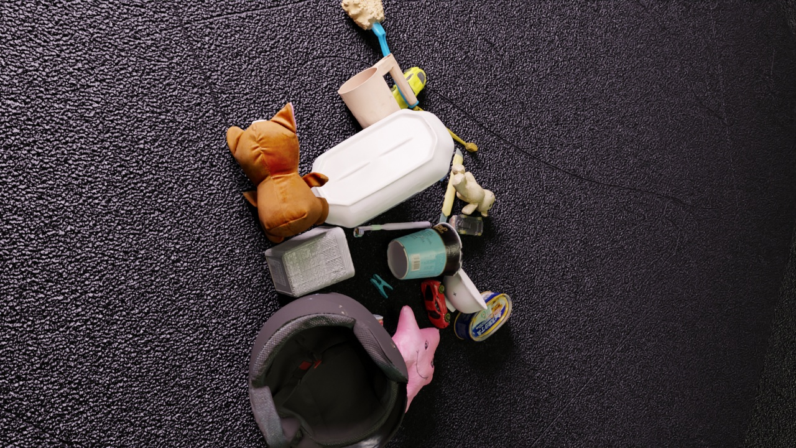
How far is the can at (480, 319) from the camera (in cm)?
125.6
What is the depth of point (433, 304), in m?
1.148
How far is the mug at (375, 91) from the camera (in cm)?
104.2
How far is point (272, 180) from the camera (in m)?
0.839
